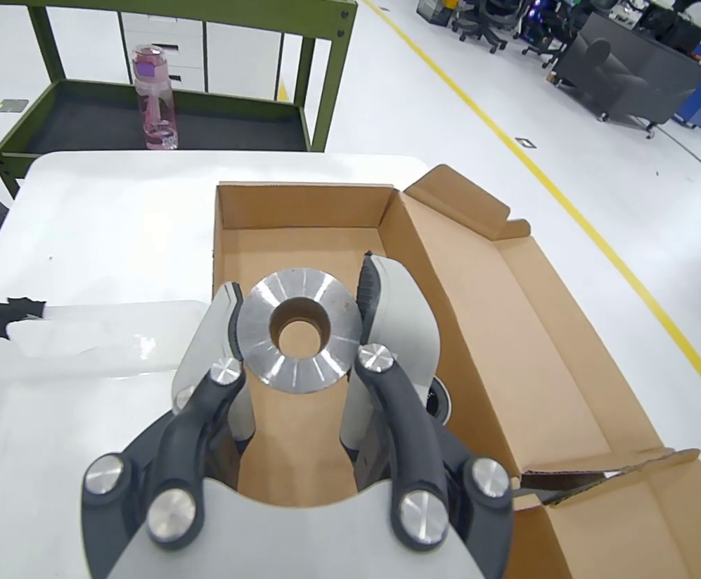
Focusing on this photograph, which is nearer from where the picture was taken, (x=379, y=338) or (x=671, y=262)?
(x=379, y=338)

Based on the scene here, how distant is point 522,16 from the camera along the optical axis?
3545mm

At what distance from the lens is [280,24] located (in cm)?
49.1

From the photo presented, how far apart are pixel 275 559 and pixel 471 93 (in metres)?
3.08

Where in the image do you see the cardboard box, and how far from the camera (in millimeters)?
(296, 208), 403 millimeters

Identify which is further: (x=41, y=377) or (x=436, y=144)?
(x=436, y=144)

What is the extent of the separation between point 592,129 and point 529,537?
11.233ft

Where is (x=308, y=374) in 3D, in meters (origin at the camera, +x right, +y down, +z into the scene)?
(-0.014, 0.027, 0.104)

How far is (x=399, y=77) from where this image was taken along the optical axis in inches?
96.22

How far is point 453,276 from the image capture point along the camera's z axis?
35.7 centimetres

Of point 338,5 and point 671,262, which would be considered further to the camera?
point 671,262

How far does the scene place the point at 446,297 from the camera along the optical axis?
329mm

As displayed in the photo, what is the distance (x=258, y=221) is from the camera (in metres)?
0.40

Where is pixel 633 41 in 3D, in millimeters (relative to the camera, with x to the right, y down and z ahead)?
(2216, -1923, 2566)

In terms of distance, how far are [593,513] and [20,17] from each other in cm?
355.3

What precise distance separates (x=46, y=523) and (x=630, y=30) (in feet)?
13.18

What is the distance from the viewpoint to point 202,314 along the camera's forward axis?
23.5 cm

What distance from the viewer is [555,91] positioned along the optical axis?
312.7 centimetres
